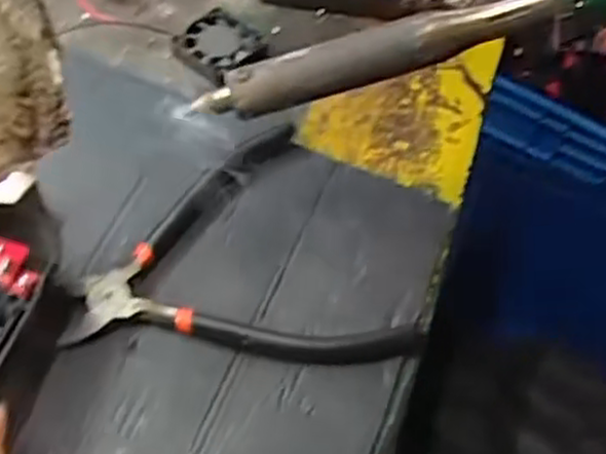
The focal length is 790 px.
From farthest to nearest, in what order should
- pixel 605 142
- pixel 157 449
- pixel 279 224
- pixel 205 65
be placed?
pixel 605 142, pixel 205 65, pixel 279 224, pixel 157 449

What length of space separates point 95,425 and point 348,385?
0.351 ft

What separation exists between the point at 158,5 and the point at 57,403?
25.1 cm

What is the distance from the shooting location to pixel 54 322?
33.2cm

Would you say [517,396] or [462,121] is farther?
[517,396]

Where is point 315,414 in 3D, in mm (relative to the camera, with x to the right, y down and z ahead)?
(5, 78, 330)

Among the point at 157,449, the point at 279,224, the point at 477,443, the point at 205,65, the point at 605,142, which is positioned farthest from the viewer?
the point at 605,142

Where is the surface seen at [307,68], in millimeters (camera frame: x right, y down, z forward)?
(2, -60, 297)

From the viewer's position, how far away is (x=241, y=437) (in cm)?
32.1

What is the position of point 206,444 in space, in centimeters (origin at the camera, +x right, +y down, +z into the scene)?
(-3.9, 8.8, 31.9)

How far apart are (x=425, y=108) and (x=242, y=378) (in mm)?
187

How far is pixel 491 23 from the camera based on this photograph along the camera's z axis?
290 millimetres

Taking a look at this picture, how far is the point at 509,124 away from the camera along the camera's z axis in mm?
1068

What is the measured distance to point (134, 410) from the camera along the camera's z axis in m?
0.32

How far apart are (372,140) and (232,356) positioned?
0.471 feet

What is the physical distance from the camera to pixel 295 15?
0.47 m

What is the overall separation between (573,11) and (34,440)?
255mm

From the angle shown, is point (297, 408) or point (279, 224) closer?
point (297, 408)

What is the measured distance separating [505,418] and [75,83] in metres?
0.32

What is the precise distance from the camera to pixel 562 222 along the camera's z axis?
3.623 ft

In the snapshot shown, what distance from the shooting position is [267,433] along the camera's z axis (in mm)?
322

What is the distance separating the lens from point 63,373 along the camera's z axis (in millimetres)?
324

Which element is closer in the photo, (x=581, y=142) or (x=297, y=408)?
(x=297, y=408)
